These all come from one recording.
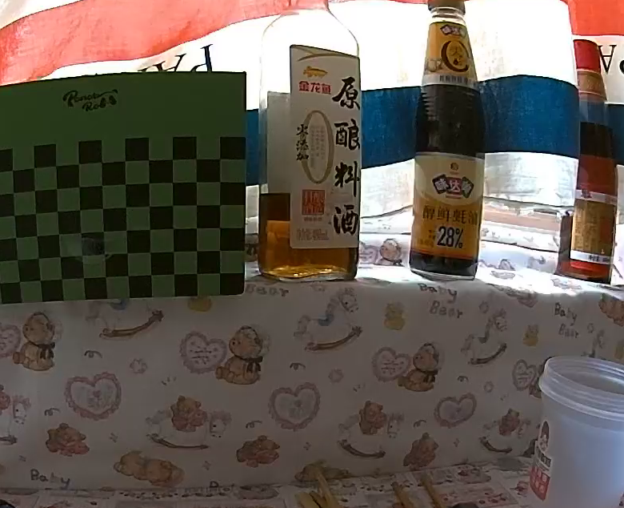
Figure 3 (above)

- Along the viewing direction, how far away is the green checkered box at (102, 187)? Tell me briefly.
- It's about 25.9 cm away.
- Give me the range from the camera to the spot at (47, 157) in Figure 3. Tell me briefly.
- The camera is 24.8 cm from the spot at (47, 157) in Figure 3.
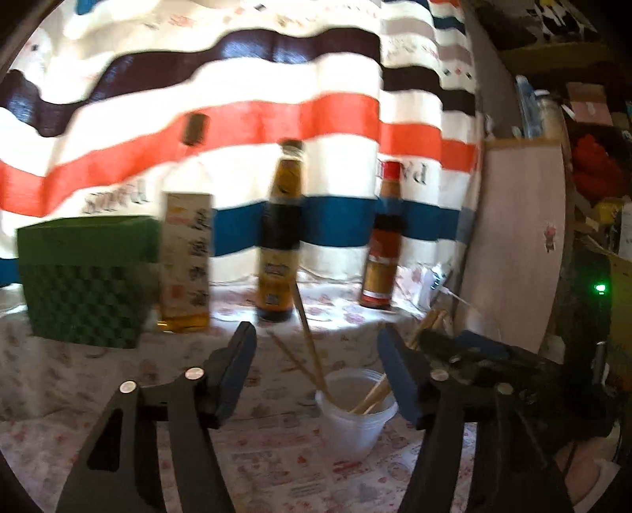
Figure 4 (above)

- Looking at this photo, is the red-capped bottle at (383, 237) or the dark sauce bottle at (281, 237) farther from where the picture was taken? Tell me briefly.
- Farther: the red-capped bottle
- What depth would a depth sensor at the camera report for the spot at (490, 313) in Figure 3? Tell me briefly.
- Roughly 36.7 cm from the viewpoint.
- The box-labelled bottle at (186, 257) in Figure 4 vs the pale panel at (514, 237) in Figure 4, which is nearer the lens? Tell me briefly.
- The box-labelled bottle.
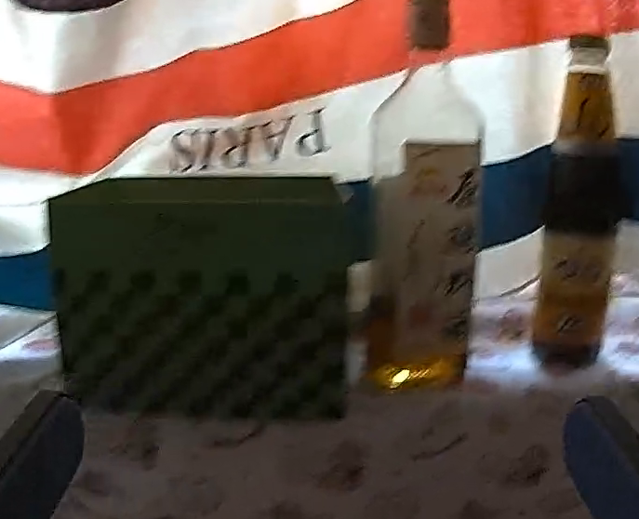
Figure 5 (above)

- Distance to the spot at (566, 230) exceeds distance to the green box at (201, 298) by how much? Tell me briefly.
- 7.4 cm.
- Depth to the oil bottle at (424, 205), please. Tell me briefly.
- I'd estimate 34.5 cm.
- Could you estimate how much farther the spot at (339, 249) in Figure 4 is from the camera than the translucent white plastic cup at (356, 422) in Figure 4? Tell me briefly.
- Looks like 9.0 cm.
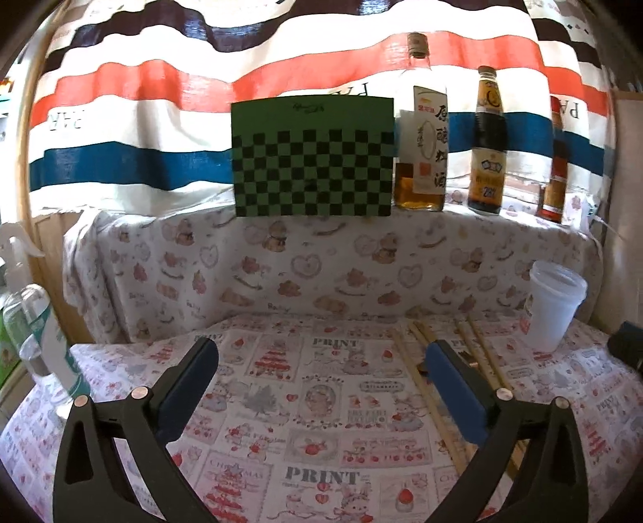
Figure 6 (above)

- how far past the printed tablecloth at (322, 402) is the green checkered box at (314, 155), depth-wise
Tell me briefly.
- Something like 3.1 cm.
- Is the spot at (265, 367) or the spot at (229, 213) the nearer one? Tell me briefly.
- The spot at (265, 367) is closer.
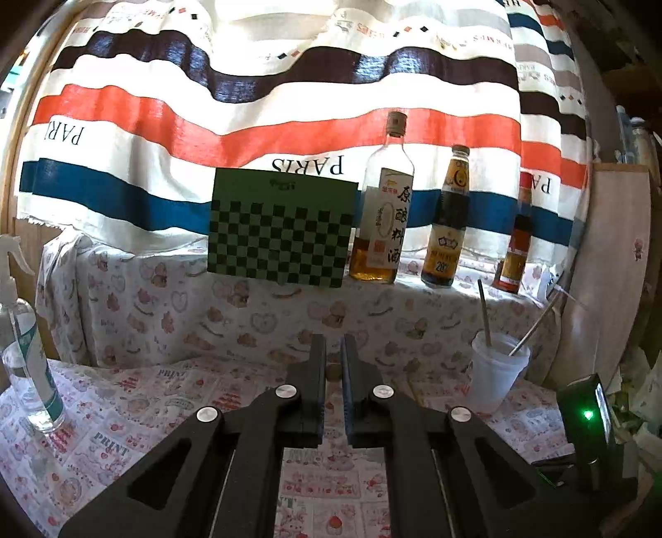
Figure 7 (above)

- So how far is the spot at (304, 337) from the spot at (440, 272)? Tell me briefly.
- I'd say 24.3 cm.
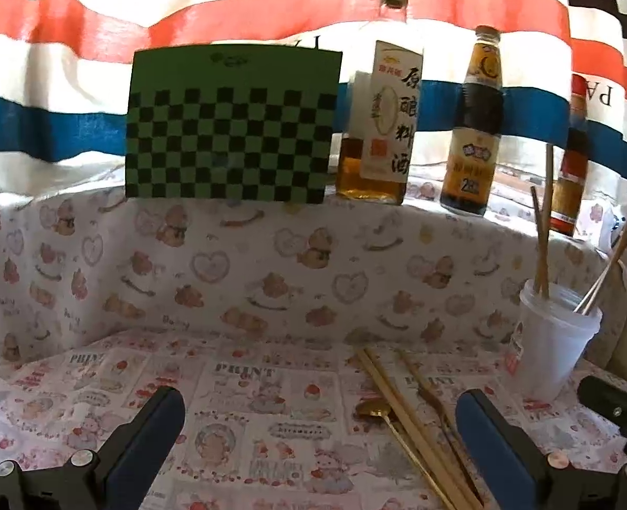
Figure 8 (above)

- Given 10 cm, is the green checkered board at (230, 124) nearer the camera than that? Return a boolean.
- false
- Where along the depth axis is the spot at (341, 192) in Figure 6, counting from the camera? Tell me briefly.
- It's roughly 25.3 cm from the lens.
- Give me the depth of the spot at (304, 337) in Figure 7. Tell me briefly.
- The spot at (304, 337) in Figure 7 sits about 35.1 cm away.
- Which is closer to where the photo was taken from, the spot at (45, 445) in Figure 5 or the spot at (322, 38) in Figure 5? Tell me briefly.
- Looks like the spot at (45, 445) in Figure 5.
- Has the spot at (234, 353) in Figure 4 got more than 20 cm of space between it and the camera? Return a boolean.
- false
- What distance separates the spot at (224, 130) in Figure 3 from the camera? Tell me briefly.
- Depth: 27.5 cm.
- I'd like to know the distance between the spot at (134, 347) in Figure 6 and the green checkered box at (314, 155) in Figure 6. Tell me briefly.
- Estimated: 36.5 cm.
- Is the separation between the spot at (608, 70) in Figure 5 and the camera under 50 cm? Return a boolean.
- true
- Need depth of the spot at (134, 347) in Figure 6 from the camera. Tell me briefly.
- The spot at (134, 347) in Figure 6 sits about 28.4 cm away.
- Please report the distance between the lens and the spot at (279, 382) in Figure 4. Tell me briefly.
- Around 30.4 cm.
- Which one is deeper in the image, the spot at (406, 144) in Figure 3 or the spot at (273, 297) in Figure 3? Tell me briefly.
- The spot at (406, 144) in Figure 3.
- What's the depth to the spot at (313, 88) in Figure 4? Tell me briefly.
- The camera is 27.2 cm from the spot at (313, 88) in Figure 4.
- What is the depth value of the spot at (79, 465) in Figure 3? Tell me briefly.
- I'd say 28.2 cm.
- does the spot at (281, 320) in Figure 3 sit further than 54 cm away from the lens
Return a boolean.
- false
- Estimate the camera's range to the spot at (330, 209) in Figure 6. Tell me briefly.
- The spot at (330, 209) in Figure 6 sits about 26.2 cm away.
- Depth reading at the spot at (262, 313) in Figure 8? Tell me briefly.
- Estimated at 31.0 cm.
